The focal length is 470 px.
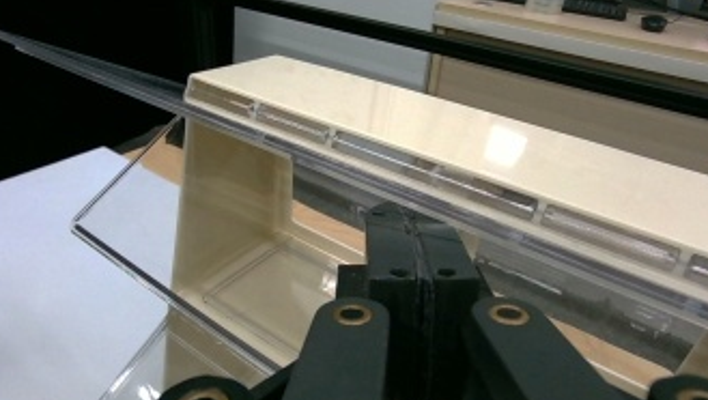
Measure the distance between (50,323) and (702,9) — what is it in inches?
65.73

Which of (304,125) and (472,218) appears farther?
(304,125)

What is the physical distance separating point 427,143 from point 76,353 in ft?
1.194

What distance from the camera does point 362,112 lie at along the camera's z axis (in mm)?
208

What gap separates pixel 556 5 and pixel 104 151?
1.313 metres

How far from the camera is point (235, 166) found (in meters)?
0.273

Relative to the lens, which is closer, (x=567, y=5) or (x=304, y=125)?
(x=304, y=125)

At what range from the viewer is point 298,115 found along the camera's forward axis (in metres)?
0.204

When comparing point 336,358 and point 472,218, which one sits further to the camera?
point 472,218

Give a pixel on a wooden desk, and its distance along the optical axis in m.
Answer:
[642,48], 1.166 m

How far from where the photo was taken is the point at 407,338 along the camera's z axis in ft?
0.270

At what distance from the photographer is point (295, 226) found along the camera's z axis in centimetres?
31.9

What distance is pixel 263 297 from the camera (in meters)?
0.271

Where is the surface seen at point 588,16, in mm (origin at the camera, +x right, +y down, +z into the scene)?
(712, -558, 1406)

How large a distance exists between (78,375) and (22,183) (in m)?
0.352

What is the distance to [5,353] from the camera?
0.385 metres

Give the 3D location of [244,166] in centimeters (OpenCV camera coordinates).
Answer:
(-6.5, -2.0, 27.8)

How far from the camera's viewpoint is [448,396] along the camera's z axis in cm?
8.2
